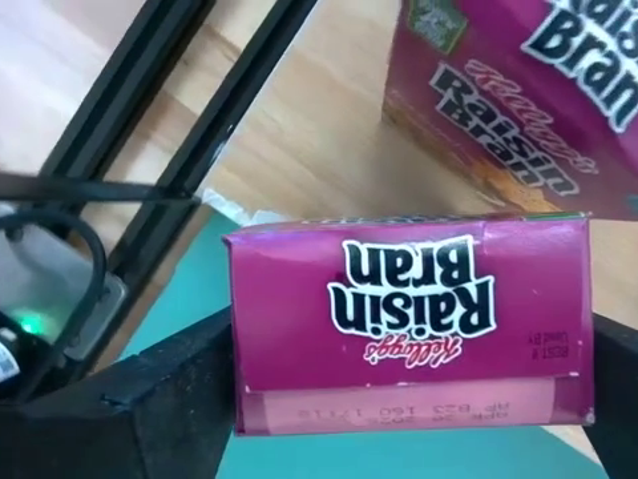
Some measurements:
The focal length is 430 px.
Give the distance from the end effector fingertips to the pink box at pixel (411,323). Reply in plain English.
The fingertips are 1.3 in from the pink box at pixel (411,323).
